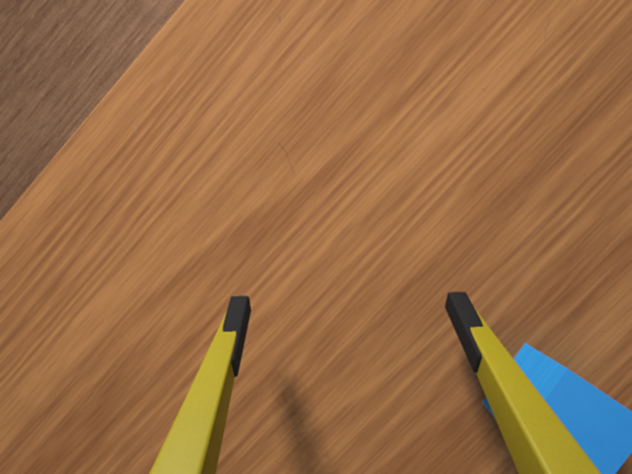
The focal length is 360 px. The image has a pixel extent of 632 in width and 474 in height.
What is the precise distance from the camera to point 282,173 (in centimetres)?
14.1

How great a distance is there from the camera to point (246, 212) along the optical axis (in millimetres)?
143

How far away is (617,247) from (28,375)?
0.234 m

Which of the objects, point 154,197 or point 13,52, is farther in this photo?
point 13,52

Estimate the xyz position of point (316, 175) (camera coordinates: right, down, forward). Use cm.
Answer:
(0.0, -2.4, 14.0)

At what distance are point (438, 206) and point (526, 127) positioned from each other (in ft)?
0.137

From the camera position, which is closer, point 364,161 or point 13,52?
point 364,161

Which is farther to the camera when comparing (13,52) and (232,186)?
(13,52)

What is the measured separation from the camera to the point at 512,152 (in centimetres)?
13.2

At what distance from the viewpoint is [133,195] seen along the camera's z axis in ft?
0.486

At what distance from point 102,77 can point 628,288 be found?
1.335m

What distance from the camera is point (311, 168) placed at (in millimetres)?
140

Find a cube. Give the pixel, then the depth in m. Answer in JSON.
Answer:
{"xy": [581, 410], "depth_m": 0.104}

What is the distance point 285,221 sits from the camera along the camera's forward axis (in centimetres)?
14.1

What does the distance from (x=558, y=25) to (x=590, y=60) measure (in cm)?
1.7

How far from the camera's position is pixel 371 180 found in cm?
13.7

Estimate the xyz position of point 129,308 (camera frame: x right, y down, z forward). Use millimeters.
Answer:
(-75, 29, 148)

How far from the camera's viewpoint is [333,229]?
0.456 ft
